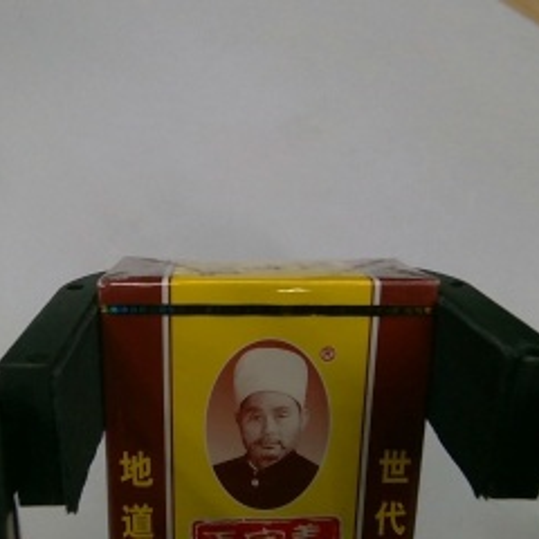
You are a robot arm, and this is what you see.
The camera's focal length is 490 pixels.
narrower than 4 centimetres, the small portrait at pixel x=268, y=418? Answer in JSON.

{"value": true}

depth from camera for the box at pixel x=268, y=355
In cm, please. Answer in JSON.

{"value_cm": 7}

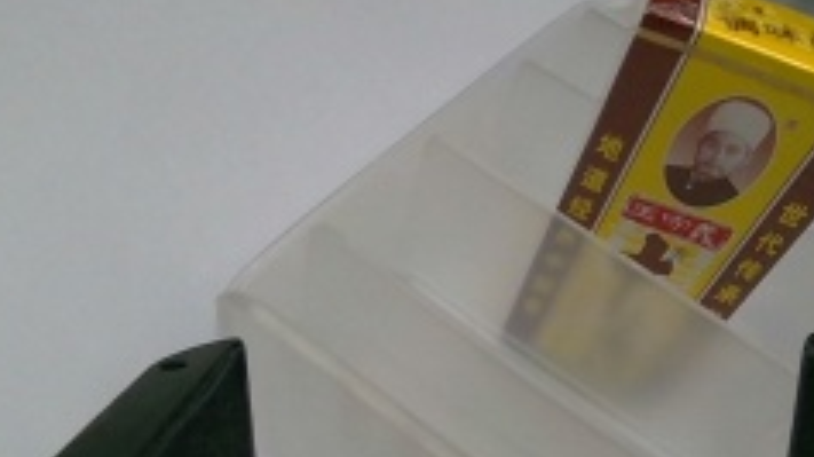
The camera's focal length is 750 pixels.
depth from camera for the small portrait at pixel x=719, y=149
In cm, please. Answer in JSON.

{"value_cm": 17}

